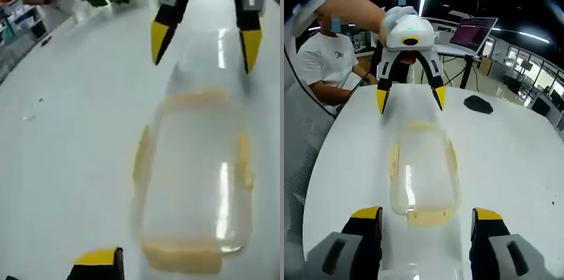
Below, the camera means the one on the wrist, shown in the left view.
distance from camera to the white tabletop at column 53, row 164?
1. 19.5 centimetres 2. 28.0 centimetres
=> 2. 28.0 centimetres
how much behind the spot at column 151, row 245 is the spot at column 138, row 4
1. 28.8 centimetres 2. 87.0 centimetres 3. 16.6 centimetres 4. 50.1 centimetres
=> 4. 50.1 centimetres
Which of the spot at column 41, row 94 and the spot at column 277, row 128 is the camera farther from?
1. the spot at column 277, row 128 2. the spot at column 41, row 94
=> 2. the spot at column 41, row 94
Please report the distance between the lens and the spot at column 157, row 148.
1. 6.4 centimetres 2. 22.6 centimetres 3. 3.4 centimetres 4. 12.0 centimetres
=> 2. 22.6 centimetres
Is the spot at column 181, row 163 or is the spot at column 264, row 247 the farther one from the camera?
1. the spot at column 181, row 163 2. the spot at column 264, row 247
=> 1. the spot at column 181, row 163
Give an estimate of the distance between the white tabletop at column 53, row 164 and the spot at column 41, row 94.
1. 9.7 centimetres 2. 25.7 centimetres 3. 15.8 centimetres
=> 2. 25.7 centimetres
